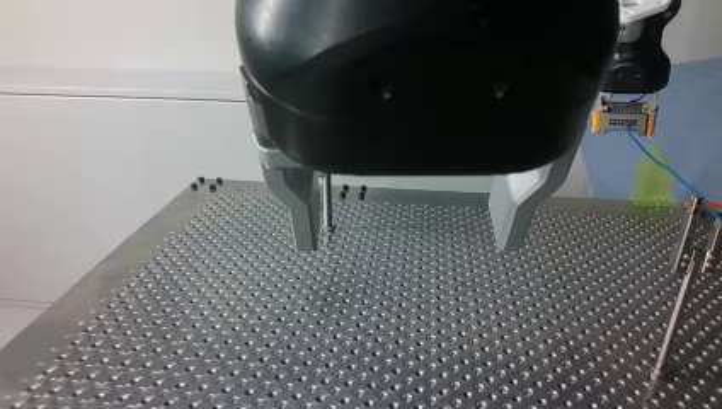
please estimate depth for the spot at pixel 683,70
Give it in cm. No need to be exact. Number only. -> 113
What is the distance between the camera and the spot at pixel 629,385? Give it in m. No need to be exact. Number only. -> 0.44
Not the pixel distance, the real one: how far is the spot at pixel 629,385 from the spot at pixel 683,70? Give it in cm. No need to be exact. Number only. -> 95
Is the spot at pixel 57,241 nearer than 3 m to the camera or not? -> yes
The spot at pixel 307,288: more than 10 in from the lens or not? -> yes
